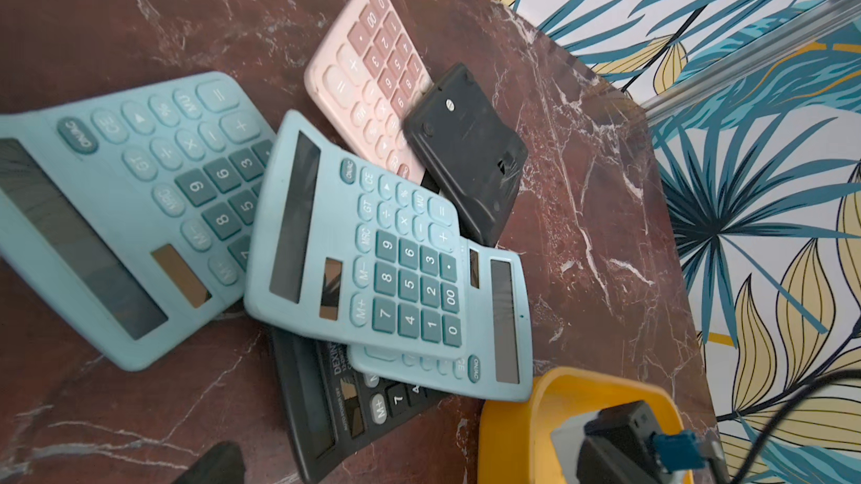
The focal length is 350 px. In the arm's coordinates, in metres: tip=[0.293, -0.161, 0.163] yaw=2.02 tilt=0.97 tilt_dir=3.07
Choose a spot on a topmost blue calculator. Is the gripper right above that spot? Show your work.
Topmost blue calculator: pixel (370, 252)
Going straight down, the gripper lands at: (283, 420)
Error right in the image ~ 0.037 m
Error up in the image ~ 0.088 m
Image right, in the arm's axes = (cos(yaw), sin(yaw)) = (cos(2.02), sin(2.02)) = (-0.434, 0.901)
Image up, in the arm's axes = (-sin(yaw), cos(yaw)) = (-0.901, -0.434)
Move = error right * image right + error up * image up = 0.037 * (-0.434, 0.901) + 0.088 * (-0.901, -0.434) = (-0.095, -0.005) m
Goal = tip + move = (0.293, -0.161) + (-0.095, -0.005) = (0.198, -0.166) m
Length of the move = sqrt((-0.095)**2 + (-0.005)**2) = 0.095 m
Lined up (within 0.02 m)? 0.095 >= 0.02, so no
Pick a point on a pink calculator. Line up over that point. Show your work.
Pink calculator: pixel (370, 66)
Going straight down, the gripper lands at: (283, 420)
Error right in the image ~ 0.029 m
Error up in the image ~ 0.215 m
Image right, in the arm's axes = (cos(yaw), sin(yaw)) = (cos(2.02), sin(2.02)) = (-0.434, 0.901)
Image up, in the arm's axes = (-sin(yaw), cos(yaw)) = (-0.901, -0.434)
Move = error right * image right + error up * image up = 0.029 * (-0.434, 0.901) + 0.215 * (-0.901, -0.434) = (-0.206, -0.067) m
Goal = tip + move = (0.293, -0.161) + (-0.206, -0.067) = (0.087, -0.228) m
Length of the move = sqrt((-0.206)**2 + (-0.067)**2) = 0.217 m
Lined up before moving (within 0.02 m)? 0.217 >= 0.02, so no
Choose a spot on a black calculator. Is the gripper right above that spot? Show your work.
Black calculator: pixel (321, 415)
Going straight down, the gripper lands at: (283, 420)
Error right in the image ~ 0.023 m
Error up in the image ~ 0.001 m
Image right, in the arm's axes = (cos(yaw), sin(yaw)) = (cos(2.02), sin(2.02)) = (-0.434, 0.901)
Image up, in the arm's axes = (-sin(yaw), cos(yaw)) = (-0.901, -0.434)
Move = error right * image right + error up * image up = 0.023 * (-0.434, 0.901) + 0.001 * (-0.901, -0.434) = (-0.011, 0.020) m
Goal = tip + move = (0.293, -0.161) + (-0.011, 0.020) = (0.282, -0.141) m
Length of the move = sqrt((-0.011)**2 + 0.020**2) = 0.023 m
Lined up (within 0.02 m)? 0.023 >= 0.02, so no
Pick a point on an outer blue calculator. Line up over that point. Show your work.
Outer blue calculator: pixel (98, 202)
Going straight down, the gripper lands at: (283, 420)
Error right in the image ~ -0.094 m
Error up in the image ~ 0.092 m
Image right, in the arm's axes = (cos(yaw), sin(yaw)) = (cos(2.02), sin(2.02)) = (-0.434, 0.901)
Image up, in the arm's axes = (-sin(yaw), cos(yaw)) = (-0.901, -0.434)
Move = error right * image right + error up * image up = -0.094 * (-0.434, 0.901) + 0.092 * (-0.901, -0.434) = (-0.042, -0.125) m
Goal = tip + move = (0.293, -0.161) + (-0.042, -0.125) = (0.251, -0.286) m
Length of the move = sqrt((-0.042)**2 + (-0.125)**2) = 0.132 m
Lined up before moving (within 0.02 m)? 0.132 >= 0.02, so no
